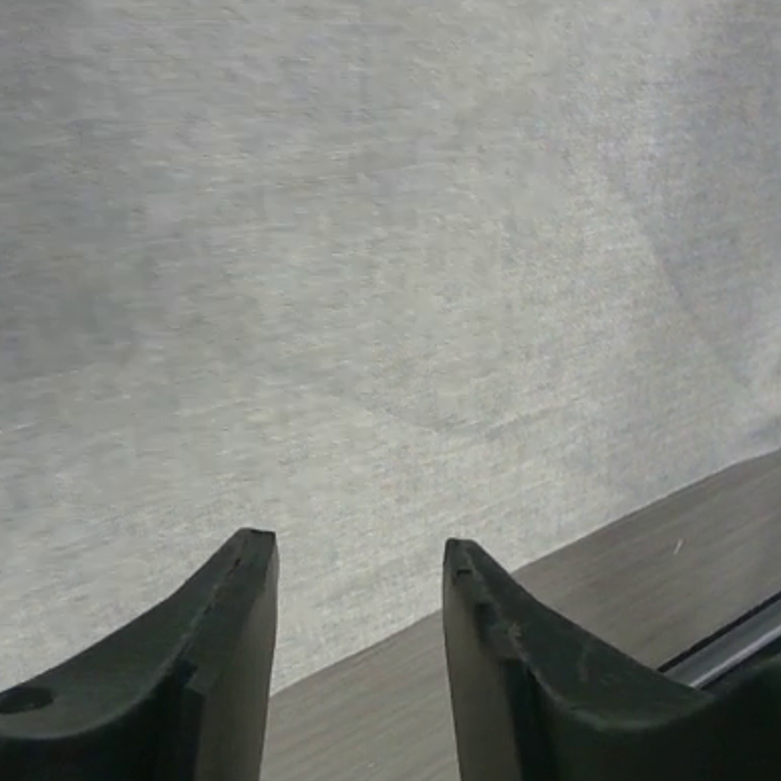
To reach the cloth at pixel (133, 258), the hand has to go left.
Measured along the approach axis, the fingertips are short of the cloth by 6.6 cm.
